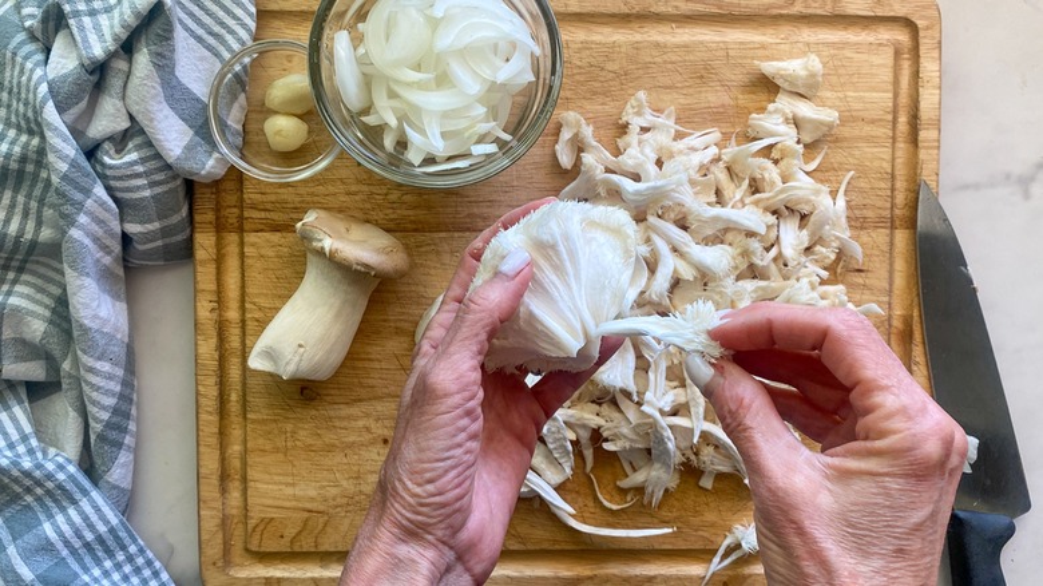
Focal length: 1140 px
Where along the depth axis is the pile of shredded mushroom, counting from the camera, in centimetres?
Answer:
~56 centimeters
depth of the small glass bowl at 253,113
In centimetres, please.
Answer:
~57 centimeters
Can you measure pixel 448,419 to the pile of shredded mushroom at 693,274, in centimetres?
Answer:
~17 centimeters
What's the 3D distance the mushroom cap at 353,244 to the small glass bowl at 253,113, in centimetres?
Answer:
~9 centimeters
